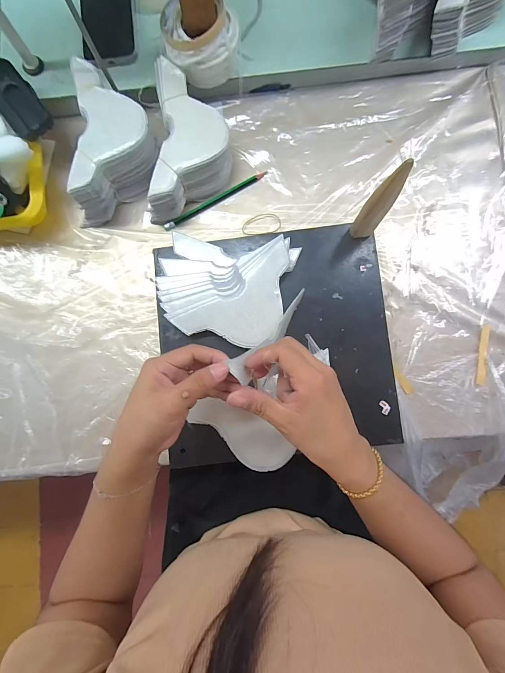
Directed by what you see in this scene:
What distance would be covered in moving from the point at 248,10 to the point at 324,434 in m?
0.600

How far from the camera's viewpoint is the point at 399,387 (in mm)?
427

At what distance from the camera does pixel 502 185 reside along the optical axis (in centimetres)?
43.9

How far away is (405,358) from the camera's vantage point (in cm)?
42.8

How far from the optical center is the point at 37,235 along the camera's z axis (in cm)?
46.2

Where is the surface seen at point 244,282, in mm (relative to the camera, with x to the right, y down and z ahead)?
(-10, -70, 402)

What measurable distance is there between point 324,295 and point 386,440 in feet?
0.672

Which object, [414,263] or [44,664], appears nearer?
[44,664]

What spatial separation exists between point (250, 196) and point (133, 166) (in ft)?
0.538

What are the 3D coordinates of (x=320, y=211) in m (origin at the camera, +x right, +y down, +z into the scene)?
(0.099, -0.182, 0.450)

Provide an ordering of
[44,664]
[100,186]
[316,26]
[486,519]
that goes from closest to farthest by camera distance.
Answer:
[44,664]
[100,186]
[316,26]
[486,519]

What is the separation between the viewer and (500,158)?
1.444ft

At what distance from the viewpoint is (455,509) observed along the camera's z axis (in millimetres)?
483

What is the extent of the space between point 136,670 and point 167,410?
15.9 centimetres

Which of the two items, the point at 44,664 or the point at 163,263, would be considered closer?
the point at 44,664

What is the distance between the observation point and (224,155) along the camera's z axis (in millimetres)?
412

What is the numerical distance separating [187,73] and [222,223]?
0.652 feet

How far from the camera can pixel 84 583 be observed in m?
0.295

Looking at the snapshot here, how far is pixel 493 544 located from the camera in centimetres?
107.2

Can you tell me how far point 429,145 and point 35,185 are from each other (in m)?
0.557

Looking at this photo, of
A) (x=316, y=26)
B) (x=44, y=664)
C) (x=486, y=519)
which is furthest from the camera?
(x=486, y=519)

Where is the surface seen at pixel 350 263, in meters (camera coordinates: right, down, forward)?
(0.133, -0.099, 0.421)

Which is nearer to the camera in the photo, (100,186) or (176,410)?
(176,410)
